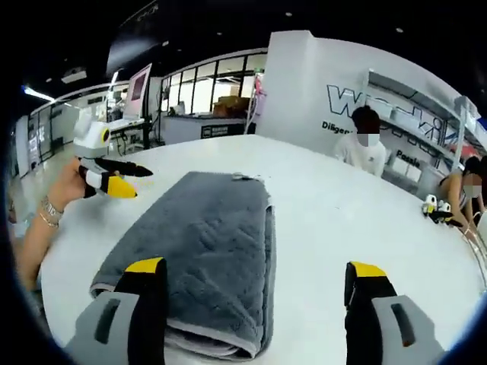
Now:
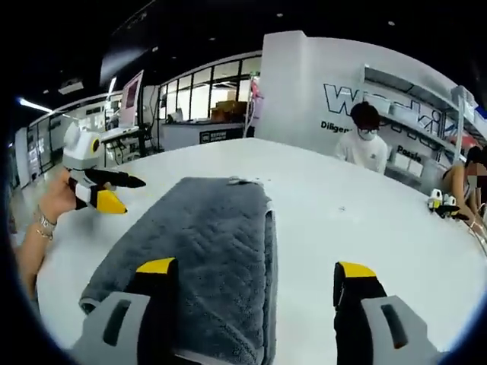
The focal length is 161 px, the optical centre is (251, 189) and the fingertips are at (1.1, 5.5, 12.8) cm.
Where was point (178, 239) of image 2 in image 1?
[186, 228]
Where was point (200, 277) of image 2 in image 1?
[208, 262]
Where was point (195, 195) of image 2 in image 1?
[201, 188]
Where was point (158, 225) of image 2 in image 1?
[167, 214]
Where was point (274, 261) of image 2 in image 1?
[273, 252]
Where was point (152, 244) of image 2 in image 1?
[163, 232]
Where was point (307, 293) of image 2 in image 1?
[302, 281]
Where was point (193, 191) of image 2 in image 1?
[199, 184]
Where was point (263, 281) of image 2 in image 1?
[263, 267]
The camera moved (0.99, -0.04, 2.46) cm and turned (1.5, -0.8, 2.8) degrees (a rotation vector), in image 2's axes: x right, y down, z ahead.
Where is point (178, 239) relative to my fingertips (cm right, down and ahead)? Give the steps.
Same point in image 1: (186, 228)
Lens distortion: too large to triangulate
Estimated depth ≈ 17.9 cm
Right of the camera ≈ -9.1 cm
Down from the camera ≈ 6.1 cm
Offset = (right, down, depth) - fingertips = (-9.1, 6.1, 17.9) - (1.1, 5.5, 12.8) = (-10.2, 0.6, 5.1) cm
Would the fingertips close on that exact spot? no
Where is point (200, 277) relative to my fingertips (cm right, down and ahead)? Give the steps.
Same point in image 1: (208, 262)
Lens distortion: too large to triangulate
Estimated depth ≈ 13.3 cm
Right of the camera ≈ -4.9 cm
Down from the camera ≈ 8.4 cm
Offset = (right, down, depth) - fingertips = (-4.9, 8.4, 13.3) - (1.1, 5.5, 12.8) = (-6.0, 2.9, 0.5) cm
Would the fingertips close on that exact spot? no
